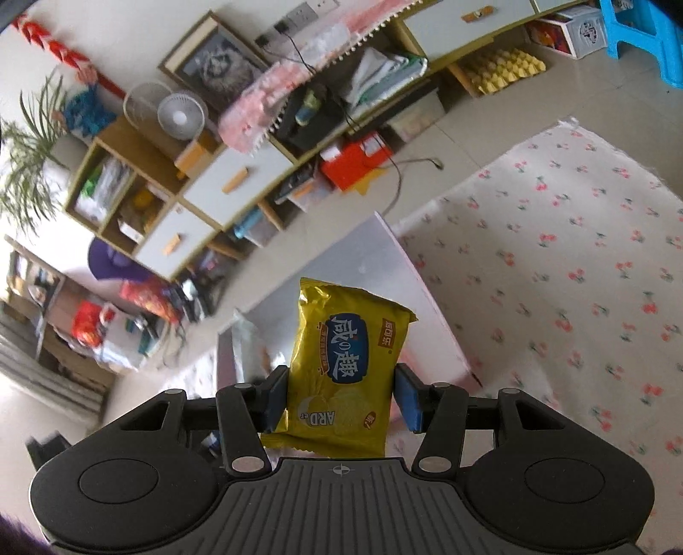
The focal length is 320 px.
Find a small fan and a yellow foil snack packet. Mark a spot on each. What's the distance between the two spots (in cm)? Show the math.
Small fan: at (181, 112), depth ≈ 84.9 cm
Yellow foil snack packet: at (352, 332), depth ≈ 11.8 cm
Offset across the image ≈ 83.2 cm
Depth offset = 84.9 - 11.8 = 73.1 cm
Straight-line distance = √(offset across the image² + depth offset²) = √(83.2² + 73.1²) = 110.8 cm
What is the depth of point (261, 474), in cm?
5.5
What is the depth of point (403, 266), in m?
0.32
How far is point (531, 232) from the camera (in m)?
0.24
